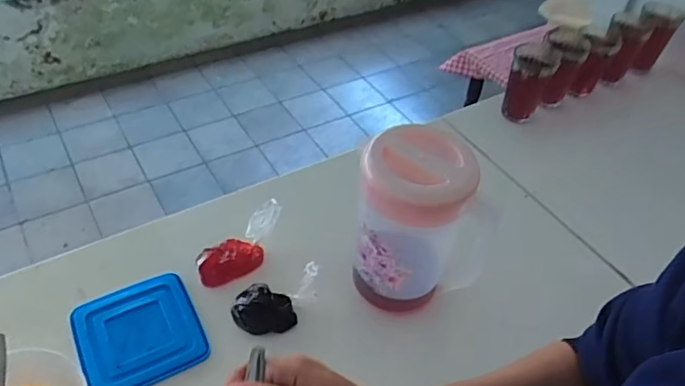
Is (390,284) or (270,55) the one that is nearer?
(390,284)

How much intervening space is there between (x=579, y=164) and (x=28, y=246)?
1548mm

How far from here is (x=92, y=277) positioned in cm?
75.2

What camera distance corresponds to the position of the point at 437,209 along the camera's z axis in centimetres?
57.7

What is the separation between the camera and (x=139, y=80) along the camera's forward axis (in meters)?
2.281

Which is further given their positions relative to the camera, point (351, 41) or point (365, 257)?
point (351, 41)

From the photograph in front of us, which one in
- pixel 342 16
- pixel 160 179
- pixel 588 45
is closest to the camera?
pixel 588 45

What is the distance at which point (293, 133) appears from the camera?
2.079 m

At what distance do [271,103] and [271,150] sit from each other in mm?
249

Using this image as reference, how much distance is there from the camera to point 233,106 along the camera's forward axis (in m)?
2.146

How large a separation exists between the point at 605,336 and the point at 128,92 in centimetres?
217.2

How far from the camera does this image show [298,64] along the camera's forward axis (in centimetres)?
238.3

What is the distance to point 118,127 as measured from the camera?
206.0 centimetres

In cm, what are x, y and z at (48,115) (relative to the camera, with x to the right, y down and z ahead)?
(-108.5, -28.6, 204.9)

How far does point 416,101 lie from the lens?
2.316 metres

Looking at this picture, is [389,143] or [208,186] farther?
[208,186]

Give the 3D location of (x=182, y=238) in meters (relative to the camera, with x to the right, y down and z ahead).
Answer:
(-0.232, 0.065, 0.803)

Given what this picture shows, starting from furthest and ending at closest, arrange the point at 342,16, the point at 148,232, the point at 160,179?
the point at 342,16 → the point at 160,179 → the point at 148,232

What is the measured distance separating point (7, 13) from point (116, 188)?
0.761 metres

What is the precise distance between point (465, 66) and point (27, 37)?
1.573 meters

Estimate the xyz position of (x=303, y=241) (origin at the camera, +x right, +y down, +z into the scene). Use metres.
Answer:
(-0.059, 0.072, 0.836)

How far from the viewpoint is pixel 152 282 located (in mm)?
709

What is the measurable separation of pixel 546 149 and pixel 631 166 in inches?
6.94
